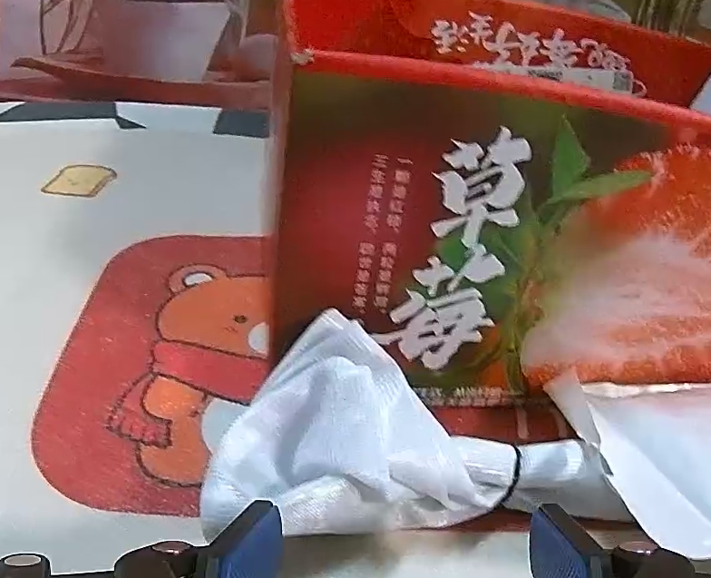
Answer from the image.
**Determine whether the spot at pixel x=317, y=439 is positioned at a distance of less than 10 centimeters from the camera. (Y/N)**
N

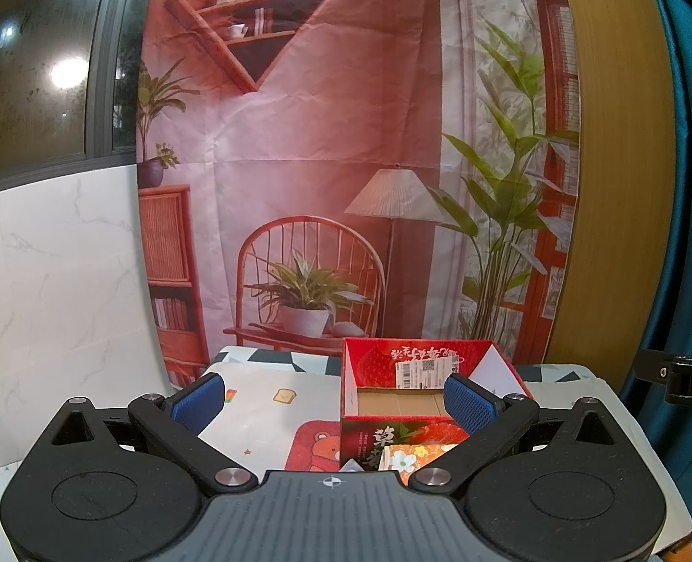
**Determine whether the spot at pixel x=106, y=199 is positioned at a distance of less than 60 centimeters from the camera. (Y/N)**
N

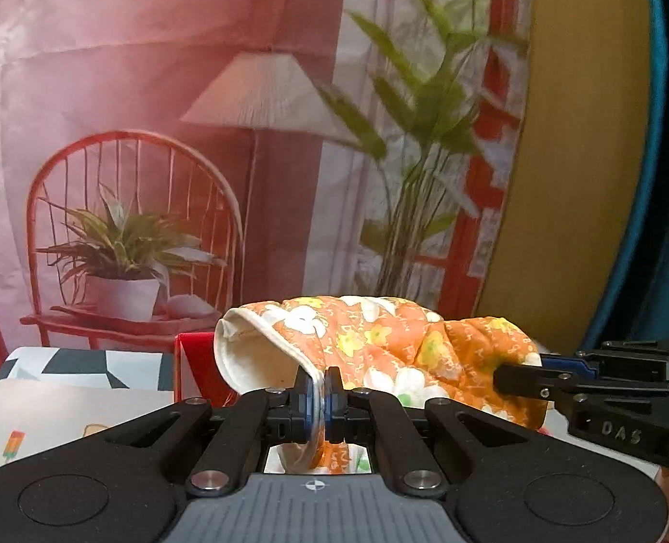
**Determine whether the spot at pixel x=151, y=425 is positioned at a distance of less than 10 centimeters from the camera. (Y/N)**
Y

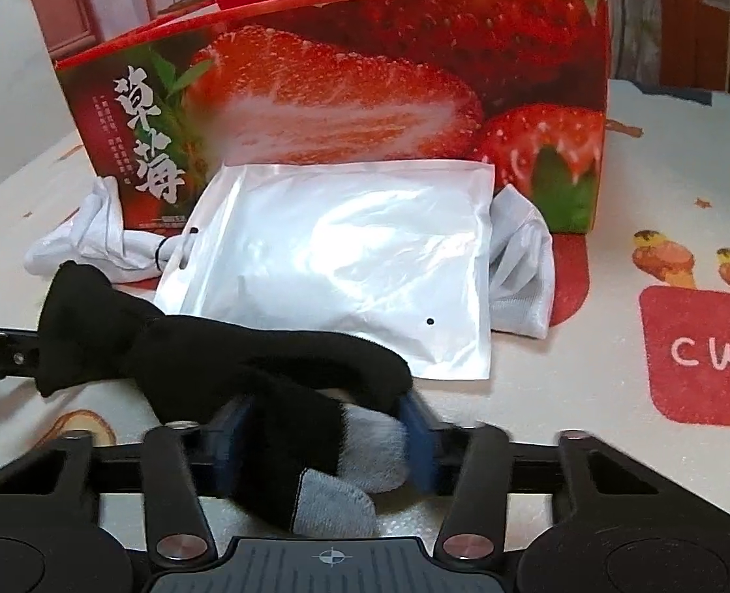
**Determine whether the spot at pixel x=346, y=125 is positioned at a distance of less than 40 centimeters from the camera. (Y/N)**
Y

